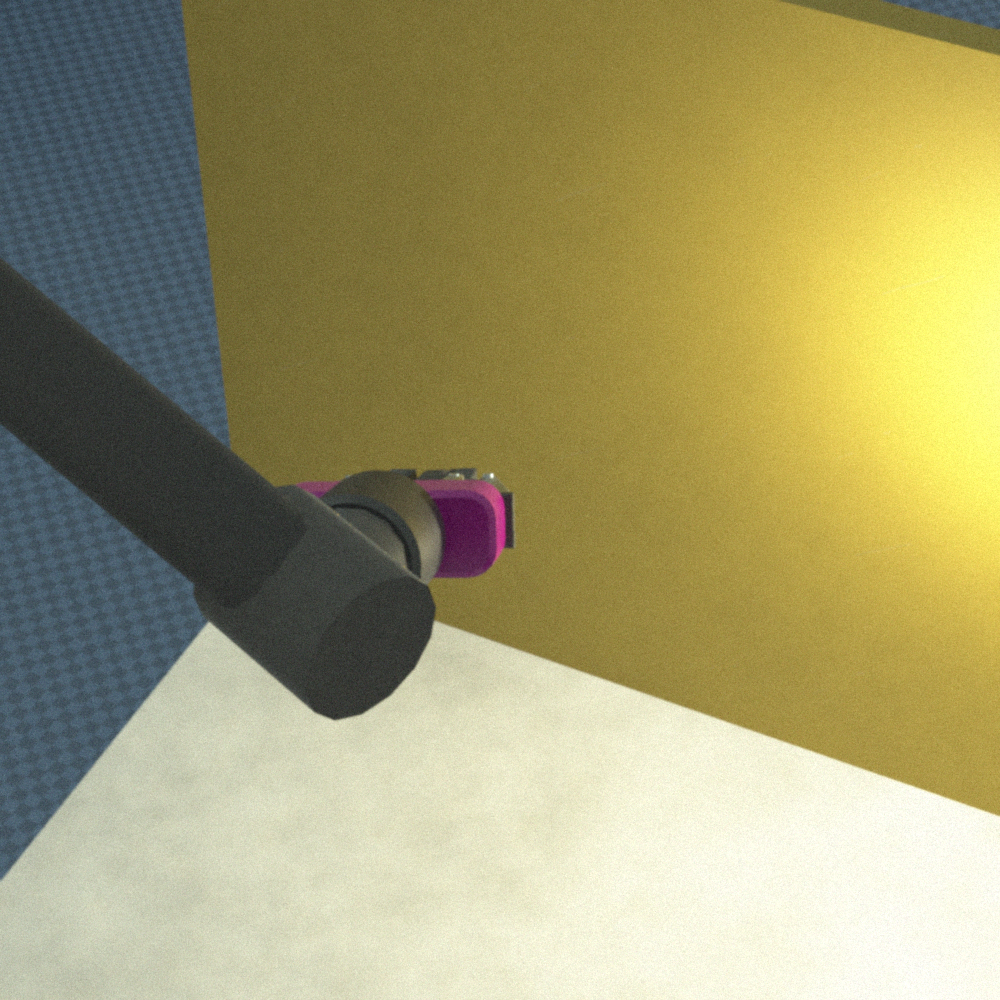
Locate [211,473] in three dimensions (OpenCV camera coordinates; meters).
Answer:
(-0.098, -0.009, 0.920)

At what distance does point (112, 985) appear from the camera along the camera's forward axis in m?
1.46

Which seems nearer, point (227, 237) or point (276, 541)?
point (276, 541)

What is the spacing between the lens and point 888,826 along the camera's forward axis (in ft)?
5.02

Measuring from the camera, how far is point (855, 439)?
140.2cm

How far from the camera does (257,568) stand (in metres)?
0.92

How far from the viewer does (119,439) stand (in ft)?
3.00

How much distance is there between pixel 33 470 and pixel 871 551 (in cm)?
159.0

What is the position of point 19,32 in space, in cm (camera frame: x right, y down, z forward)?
(-61.9, -60.2, 349.6)

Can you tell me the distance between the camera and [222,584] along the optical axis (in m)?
0.92

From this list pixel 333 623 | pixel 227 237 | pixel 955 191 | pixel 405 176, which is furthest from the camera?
pixel 227 237

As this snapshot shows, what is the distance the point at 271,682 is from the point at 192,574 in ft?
2.28

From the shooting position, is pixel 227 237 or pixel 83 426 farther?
pixel 227 237

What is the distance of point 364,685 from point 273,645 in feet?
0.12

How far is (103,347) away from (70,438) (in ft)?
0.12

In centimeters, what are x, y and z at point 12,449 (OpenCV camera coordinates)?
(-52.1, -5.4, 290.3)

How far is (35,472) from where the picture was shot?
113.21 inches

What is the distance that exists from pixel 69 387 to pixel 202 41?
56.4cm

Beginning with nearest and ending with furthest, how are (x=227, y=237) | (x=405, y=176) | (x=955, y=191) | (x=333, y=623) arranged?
(x=333, y=623), (x=955, y=191), (x=405, y=176), (x=227, y=237)

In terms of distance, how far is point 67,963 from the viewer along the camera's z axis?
4.814ft

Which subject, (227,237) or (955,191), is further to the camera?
(227,237)

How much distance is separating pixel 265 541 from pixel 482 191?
1.728 feet

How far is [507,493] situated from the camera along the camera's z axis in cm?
111.0
